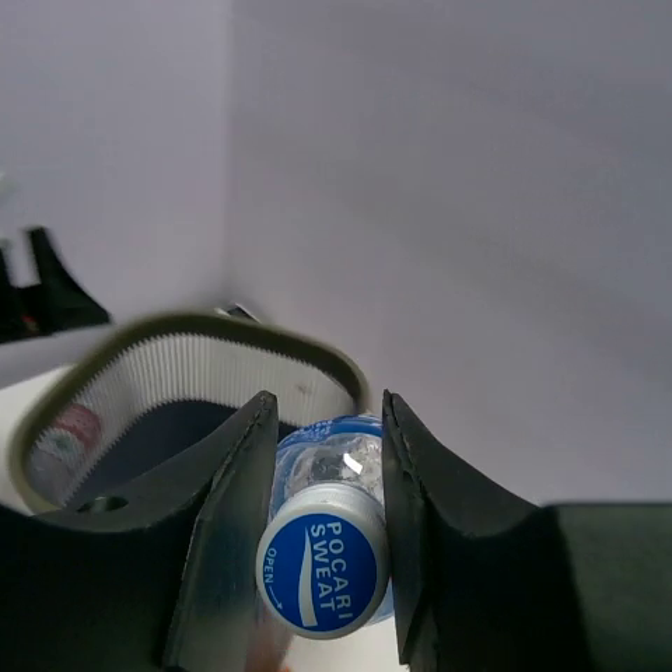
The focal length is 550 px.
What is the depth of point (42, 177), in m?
0.756
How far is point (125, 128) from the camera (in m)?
0.804
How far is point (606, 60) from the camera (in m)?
0.492
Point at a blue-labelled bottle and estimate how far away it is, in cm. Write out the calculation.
Position in the image: (322, 556)
Edges: (265, 532), (383, 524)
Span in the image = √((383 − 265)² + (532 − 524)²) = 118 px
True span ≈ 2.4 cm
Depth = focal length × true span ÷ span in the image = 550 × 2.4 ÷ 118 = 11.2 cm
